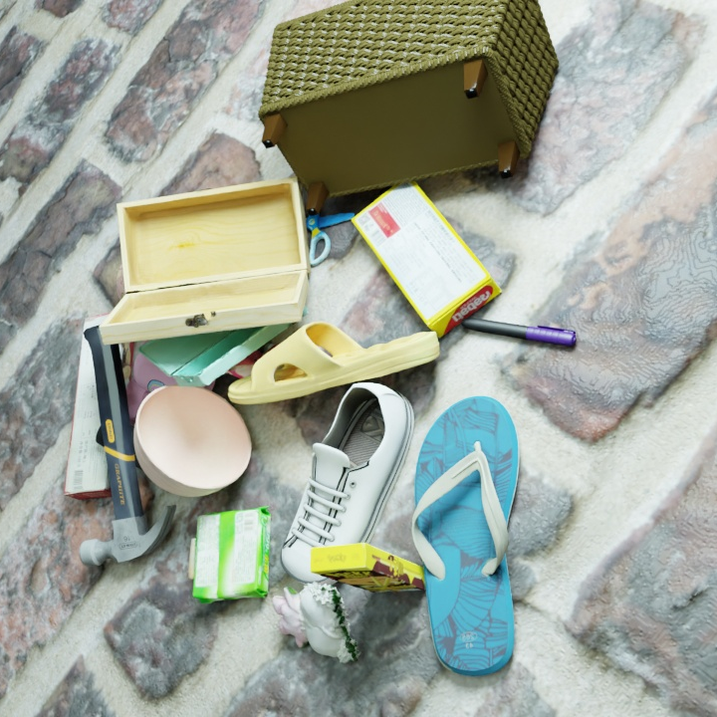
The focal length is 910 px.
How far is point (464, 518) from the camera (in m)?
0.919
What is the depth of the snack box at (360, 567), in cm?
93.6
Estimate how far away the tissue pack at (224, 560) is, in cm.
110.4
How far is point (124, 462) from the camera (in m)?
1.188
